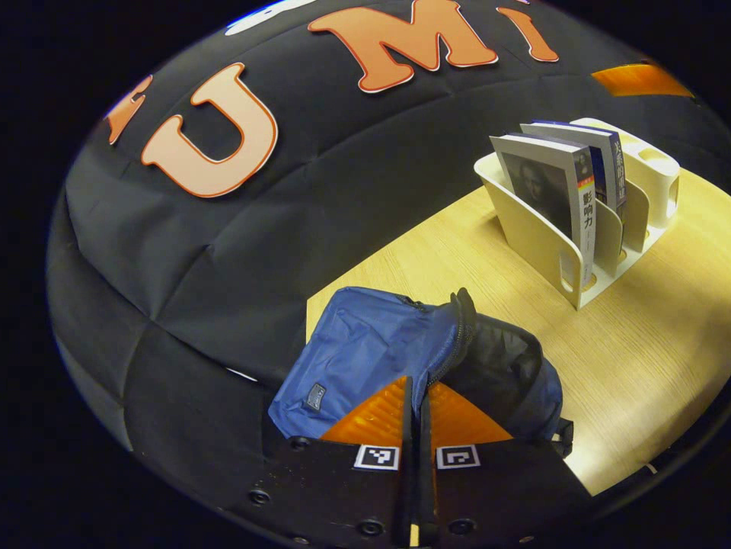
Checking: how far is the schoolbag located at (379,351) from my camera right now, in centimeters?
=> The range from the camera to the schoolbag located at (379,351) is 34.1 centimeters.
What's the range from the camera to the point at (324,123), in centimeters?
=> Seen from the camera, the point at (324,123) lies at a depth of 39.6 centimeters.
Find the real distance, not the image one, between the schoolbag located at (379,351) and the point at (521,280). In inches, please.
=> Straight-line distance, the schoolbag located at (379,351) to the point at (521,280): 10.8 inches.
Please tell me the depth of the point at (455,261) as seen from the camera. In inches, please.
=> The camera is separated from the point at (455,261) by 18.9 inches.
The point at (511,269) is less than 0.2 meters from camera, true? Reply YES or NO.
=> NO
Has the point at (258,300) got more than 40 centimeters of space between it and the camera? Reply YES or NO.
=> YES
